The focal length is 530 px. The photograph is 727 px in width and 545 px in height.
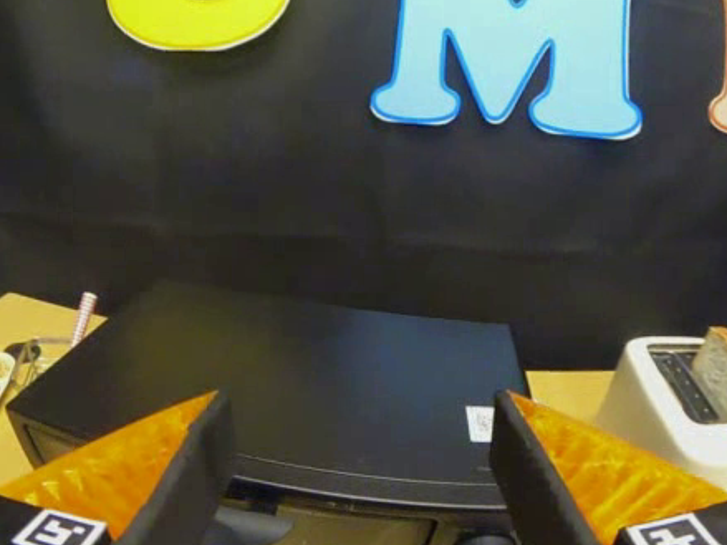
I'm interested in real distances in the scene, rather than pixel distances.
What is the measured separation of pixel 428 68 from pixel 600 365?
54.3 centimetres

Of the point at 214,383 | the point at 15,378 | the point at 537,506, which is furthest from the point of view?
the point at 15,378

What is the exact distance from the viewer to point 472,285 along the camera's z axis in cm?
69.5

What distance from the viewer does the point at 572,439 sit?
0.117m

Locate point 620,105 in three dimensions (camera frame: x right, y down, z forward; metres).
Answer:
(0.328, -0.232, 0.590)

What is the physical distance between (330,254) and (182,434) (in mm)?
569

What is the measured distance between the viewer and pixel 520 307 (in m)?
0.703

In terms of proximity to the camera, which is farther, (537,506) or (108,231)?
(108,231)

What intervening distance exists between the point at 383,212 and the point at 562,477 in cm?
57.9

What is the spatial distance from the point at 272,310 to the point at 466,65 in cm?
40.2

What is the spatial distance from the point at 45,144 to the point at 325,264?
1.473 feet

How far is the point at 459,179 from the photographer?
64.2cm

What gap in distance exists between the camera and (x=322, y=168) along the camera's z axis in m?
0.645

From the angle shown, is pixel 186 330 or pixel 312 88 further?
pixel 312 88

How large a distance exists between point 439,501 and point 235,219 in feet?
1.707

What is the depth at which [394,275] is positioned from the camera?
27.36 inches

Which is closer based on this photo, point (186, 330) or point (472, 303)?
point (186, 330)

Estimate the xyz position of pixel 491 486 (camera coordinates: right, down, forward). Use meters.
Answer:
(0.065, 0.133, 0.256)

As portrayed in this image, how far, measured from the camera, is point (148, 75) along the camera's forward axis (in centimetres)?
60.6

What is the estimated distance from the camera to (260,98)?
24.19 inches

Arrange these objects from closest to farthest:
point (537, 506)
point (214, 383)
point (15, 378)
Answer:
point (537, 506) < point (214, 383) < point (15, 378)

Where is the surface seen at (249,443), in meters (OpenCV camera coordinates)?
(-0.061, 0.108, 0.273)

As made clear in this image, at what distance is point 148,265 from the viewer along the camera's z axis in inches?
27.91
